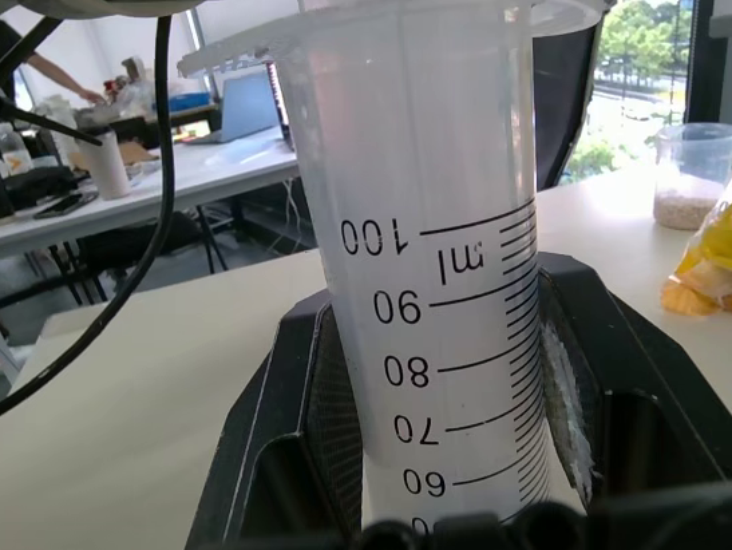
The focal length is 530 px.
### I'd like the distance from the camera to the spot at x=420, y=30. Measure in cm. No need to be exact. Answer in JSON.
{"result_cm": 6}

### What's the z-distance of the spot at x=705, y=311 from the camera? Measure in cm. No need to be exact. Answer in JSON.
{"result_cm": 34}

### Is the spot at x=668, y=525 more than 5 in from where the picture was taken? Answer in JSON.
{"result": false}

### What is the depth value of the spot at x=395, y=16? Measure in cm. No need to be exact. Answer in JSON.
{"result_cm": 6}

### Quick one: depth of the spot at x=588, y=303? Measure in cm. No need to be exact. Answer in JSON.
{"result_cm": 7}

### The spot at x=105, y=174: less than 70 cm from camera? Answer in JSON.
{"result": false}

